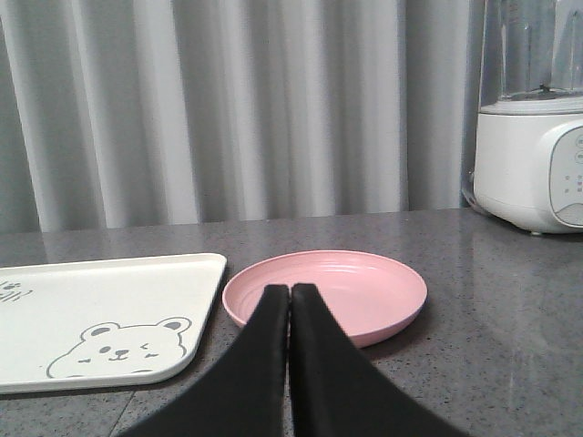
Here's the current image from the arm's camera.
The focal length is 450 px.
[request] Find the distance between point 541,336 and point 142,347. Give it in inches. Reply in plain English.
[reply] Measured point to point, point 541,336 and point 142,347 are 13.6 inches apart.
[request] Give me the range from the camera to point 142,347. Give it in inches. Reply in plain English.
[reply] The distance between the camera and point 142,347 comes out to 15.9 inches.
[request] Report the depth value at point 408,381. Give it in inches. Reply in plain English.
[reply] The scene depth at point 408,381 is 13.4 inches.
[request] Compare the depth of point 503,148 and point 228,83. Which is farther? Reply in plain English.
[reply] Of point 503,148 and point 228,83, the more remote from the camera is point 228,83.
